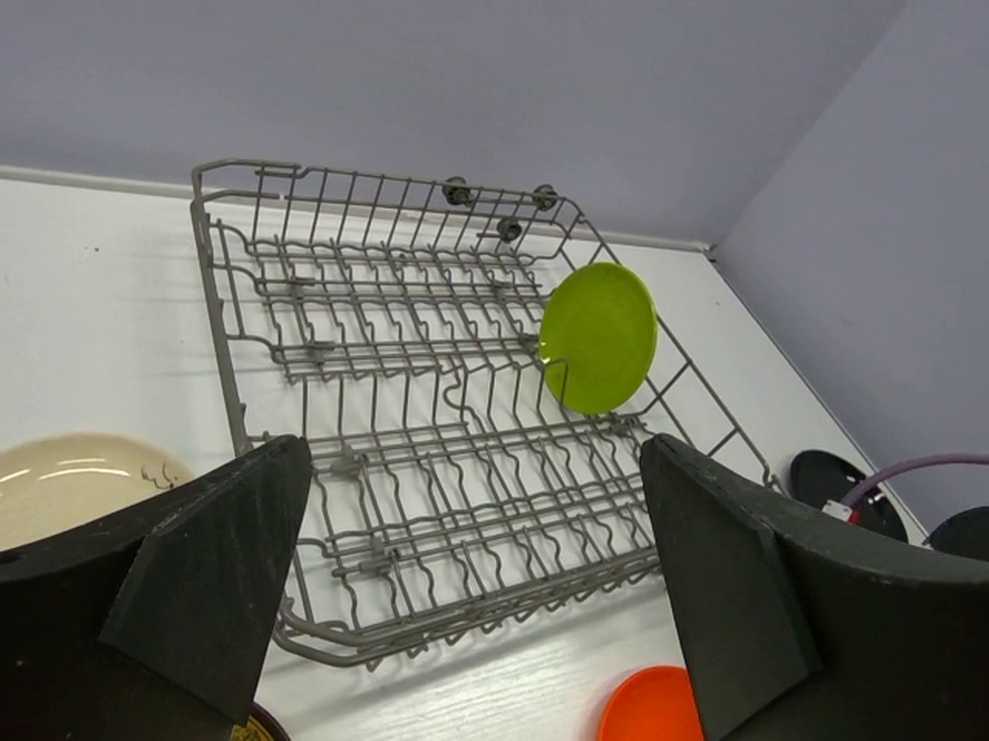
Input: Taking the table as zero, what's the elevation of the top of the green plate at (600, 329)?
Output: Approximately 13.2 cm.
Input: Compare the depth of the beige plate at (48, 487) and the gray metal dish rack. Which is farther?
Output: The gray metal dish rack.
